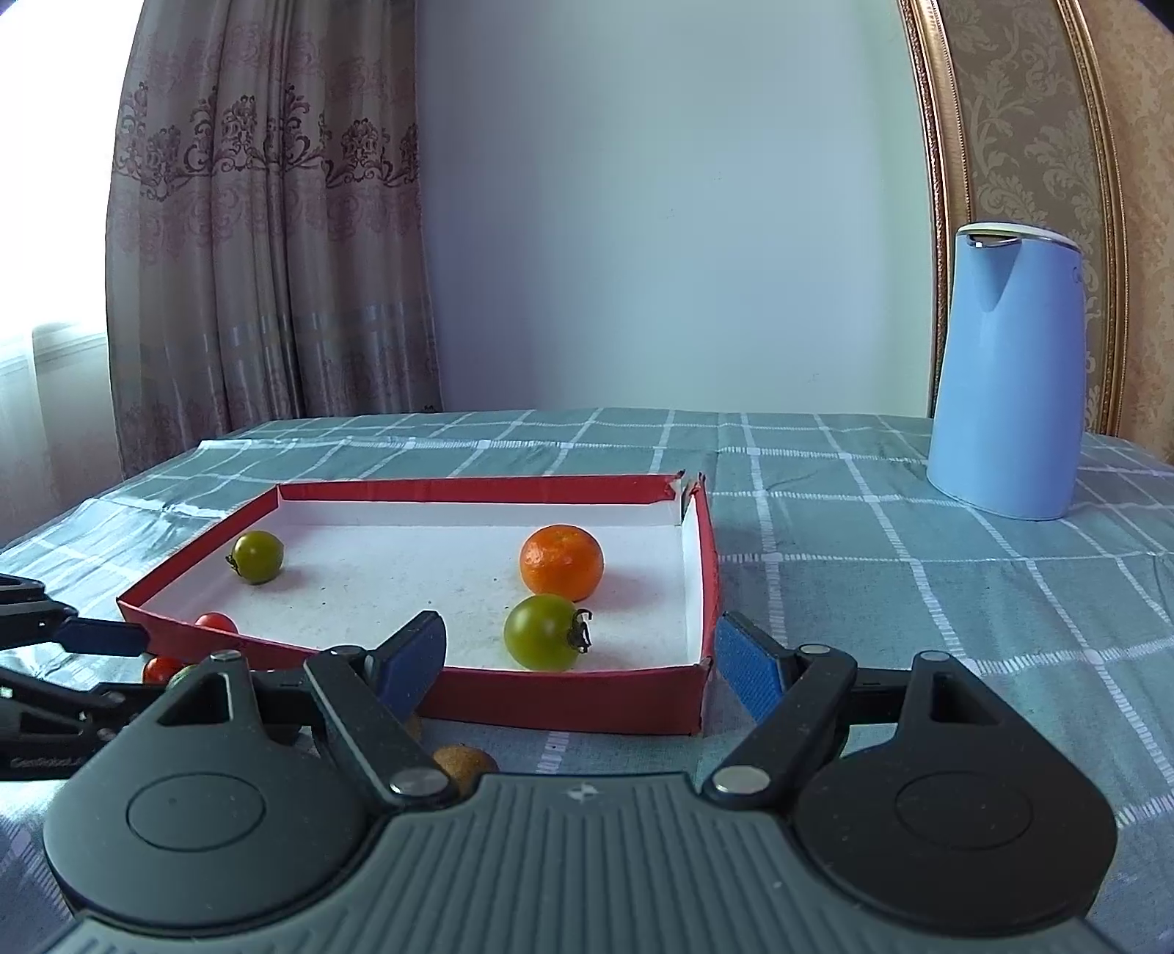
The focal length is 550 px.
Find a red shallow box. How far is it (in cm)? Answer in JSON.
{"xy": [373, 551], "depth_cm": 34.5}
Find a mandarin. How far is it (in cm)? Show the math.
Location: (560, 561)
Endpoints: (520, 552), (603, 570)
Size in pixels = √((603 - 520)² + (570 - 552)²) = 85 px
Actual size ≈ 4.4 cm
Depth = focal length · actual size / size in pixels = 550 · 4.4 / 85 = 28.5 cm
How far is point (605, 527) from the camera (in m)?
0.359
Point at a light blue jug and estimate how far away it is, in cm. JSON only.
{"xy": [1009, 415], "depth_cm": 32.5}
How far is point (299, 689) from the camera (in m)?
0.081
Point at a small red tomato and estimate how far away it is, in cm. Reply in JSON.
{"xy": [161, 667], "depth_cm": 20.3}
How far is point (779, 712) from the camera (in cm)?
7.1
